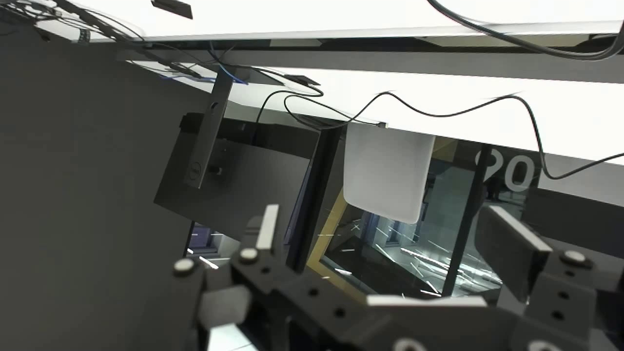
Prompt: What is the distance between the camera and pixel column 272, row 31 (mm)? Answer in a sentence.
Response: Along the camera's viewing axis, pixel column 272, row 31 is 663 mm out.

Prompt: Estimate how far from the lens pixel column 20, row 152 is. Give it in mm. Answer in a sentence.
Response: From the lens, pixel column 20, row 152 is about 1406 mm away.

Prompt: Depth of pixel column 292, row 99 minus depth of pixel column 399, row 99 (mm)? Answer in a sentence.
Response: The front-to-back separation from pixel column 399, row 99 back to pixel column 292, row 99 is 471 mm.

